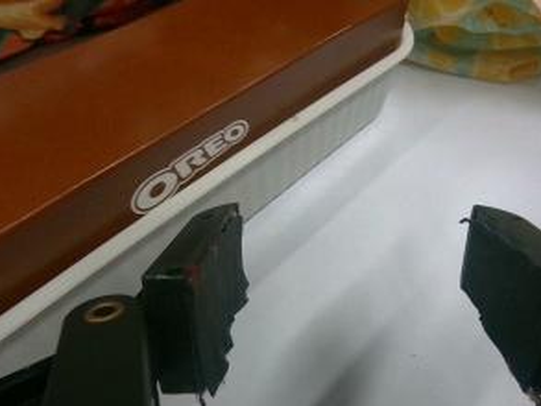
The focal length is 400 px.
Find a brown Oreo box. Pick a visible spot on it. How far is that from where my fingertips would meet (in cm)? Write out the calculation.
Where the fingertips would meet: at (351, 248), depth: about 11.4 cm
Brown Oreo box: at (85, 133), depth: about 9.8 cm
Forward = object depth - fingertip depth = 9.8 - 11.4 = -1.6 cm
Right of the fingertips: about -6.6 cm
Down from the fingertips: about -2.9 cm
Total distance = sqrt(forward^2 + right^2 + down^2) = sqrt((-1.6)^2 + (-6.6)^2 + (-2.9)^2) = 7.4 cm
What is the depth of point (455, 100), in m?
0.209
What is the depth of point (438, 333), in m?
0.138
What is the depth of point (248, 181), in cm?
13.7
